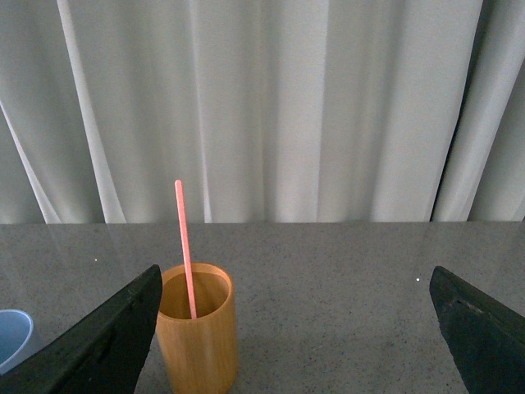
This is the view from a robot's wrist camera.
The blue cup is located 31.0 cm from the end effector's fingertips.
